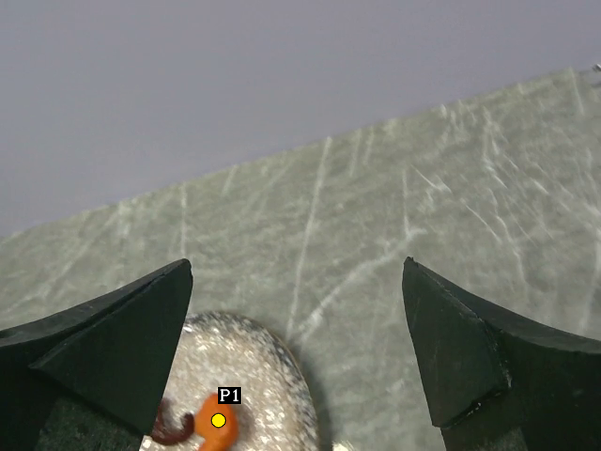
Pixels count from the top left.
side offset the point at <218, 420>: 3 inches left
